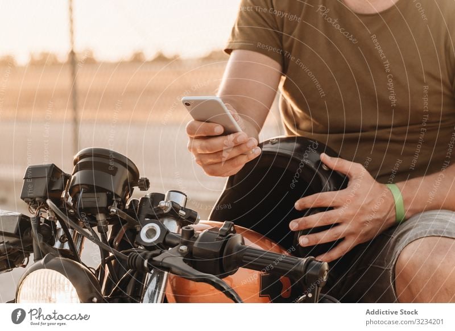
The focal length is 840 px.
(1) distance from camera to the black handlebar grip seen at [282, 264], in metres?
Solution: Somewhere near 1.108 m.
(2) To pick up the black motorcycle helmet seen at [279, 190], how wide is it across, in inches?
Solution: Something like 8.5 in.
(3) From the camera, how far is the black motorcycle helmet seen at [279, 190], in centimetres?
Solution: Close to 153.1 cm.
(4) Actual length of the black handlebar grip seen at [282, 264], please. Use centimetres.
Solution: Maybe 12.3 cm.
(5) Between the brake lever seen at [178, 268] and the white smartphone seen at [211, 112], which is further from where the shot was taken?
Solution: The white smartphone lies farther out.
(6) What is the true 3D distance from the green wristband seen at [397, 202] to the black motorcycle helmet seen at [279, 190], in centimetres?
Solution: About 21.5 cm, straight-line.
